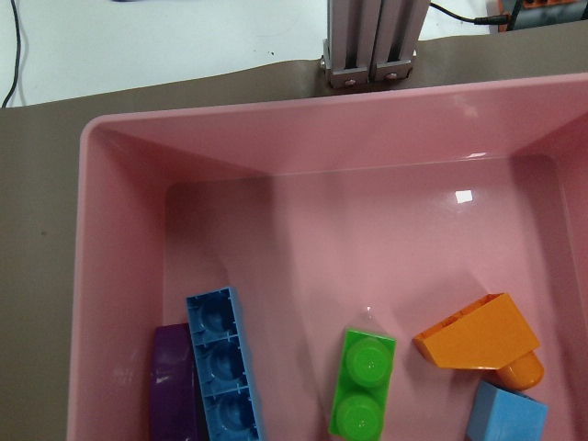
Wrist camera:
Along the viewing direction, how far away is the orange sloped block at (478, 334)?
0.270 metres

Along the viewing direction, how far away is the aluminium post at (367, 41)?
0.294 metres

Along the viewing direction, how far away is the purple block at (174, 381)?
0.276 metres

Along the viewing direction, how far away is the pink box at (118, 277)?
0.265 metres

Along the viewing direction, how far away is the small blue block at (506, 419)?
0.258 metres

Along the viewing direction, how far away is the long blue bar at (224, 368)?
0.286 metres

